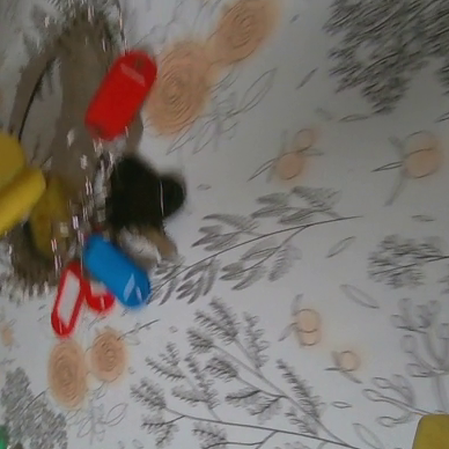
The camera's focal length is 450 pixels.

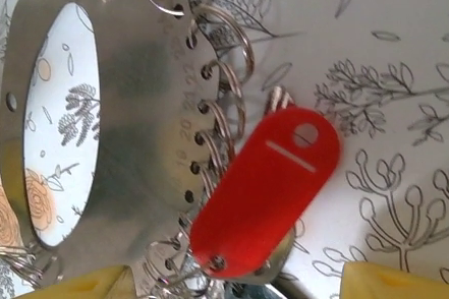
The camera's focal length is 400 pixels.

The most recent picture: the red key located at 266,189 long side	5.0cm
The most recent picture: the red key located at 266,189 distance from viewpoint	9.5cm
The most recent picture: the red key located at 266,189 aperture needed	2.1cm
